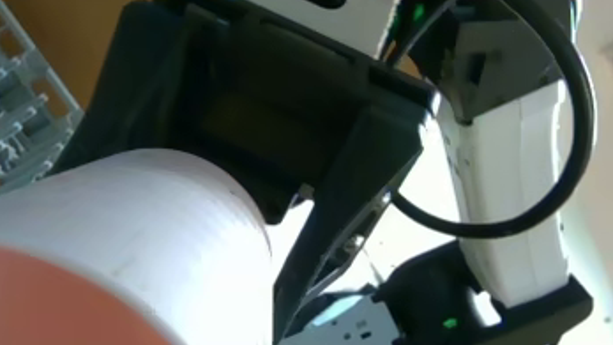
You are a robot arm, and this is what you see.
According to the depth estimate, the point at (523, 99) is 0.290 meters from the camera.
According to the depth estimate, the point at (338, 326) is 0.441 meters from the camera.
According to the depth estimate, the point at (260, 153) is 0.195 meters from the camera.
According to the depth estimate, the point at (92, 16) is 0.784 meters from the camera.
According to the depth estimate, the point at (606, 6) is 2.929 meters from the camera.
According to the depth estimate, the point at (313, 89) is 0.181 meters from the camera.
